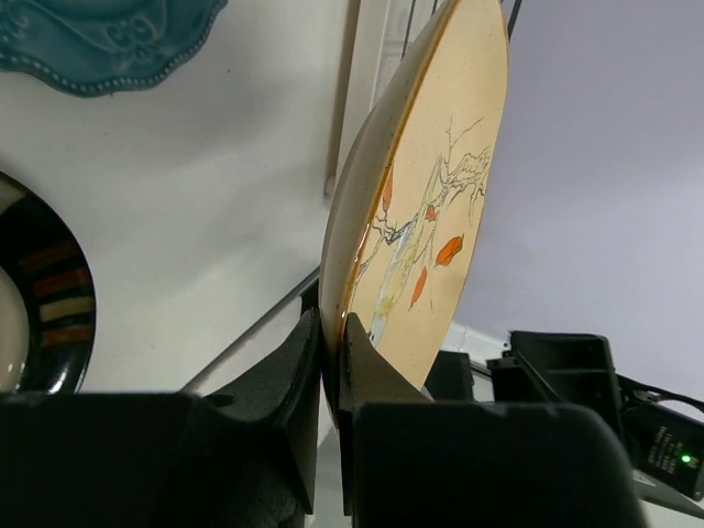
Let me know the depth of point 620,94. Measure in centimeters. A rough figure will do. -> 67 centimeters
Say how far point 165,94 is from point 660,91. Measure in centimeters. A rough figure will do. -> 71 centimeters
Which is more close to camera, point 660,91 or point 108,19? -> point 108,19
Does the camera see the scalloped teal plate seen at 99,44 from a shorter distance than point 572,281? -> yes
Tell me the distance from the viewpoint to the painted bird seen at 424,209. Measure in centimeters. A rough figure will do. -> 21 centimeters
